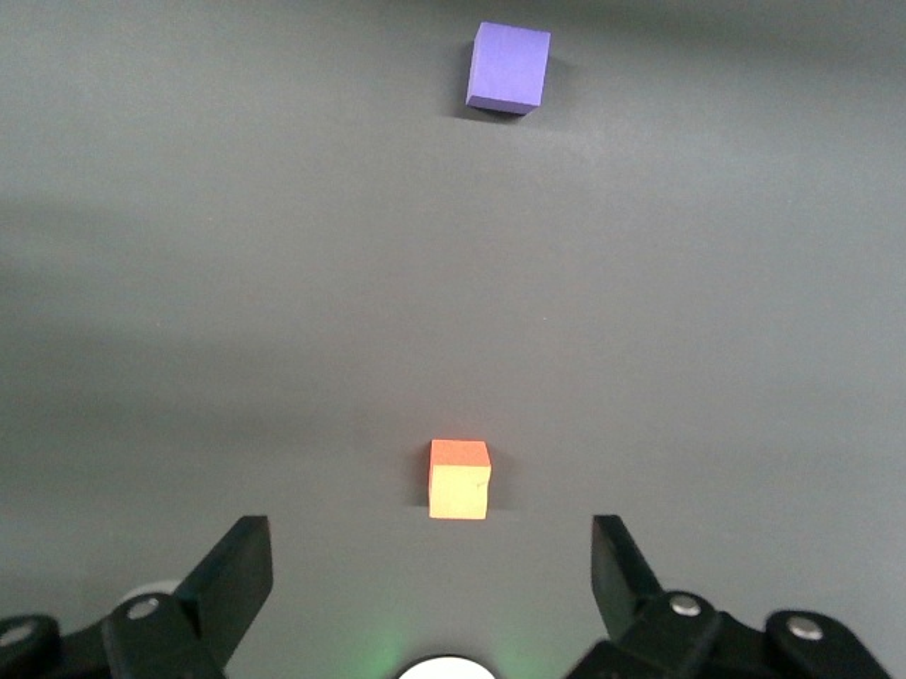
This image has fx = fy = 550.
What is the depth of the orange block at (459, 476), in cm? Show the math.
Real size ≈ 8.4 cm
Edge pixels: (458, 520), (461, 441)
Size in the image = √((461 − 458)² + (520 − 441)²) = 79 px
Depth = focal length × real size ÷ size in the image = 550 × 8.4 ÷ 79 = 58.5 cm
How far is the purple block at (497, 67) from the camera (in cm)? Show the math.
Real size ≈ 6.6 cm
Edge pixels: (470, 63), (544, 75)
Size in the image = √((544 − 470)² + (75 − 63)²) = 75 px
Depth = focal length × real size ÷ size in the image = 550 × 6.6 ÷ 75 = 48.4 cm
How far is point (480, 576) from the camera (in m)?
0.669
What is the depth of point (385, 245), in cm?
56.2
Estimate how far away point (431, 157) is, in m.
0.543
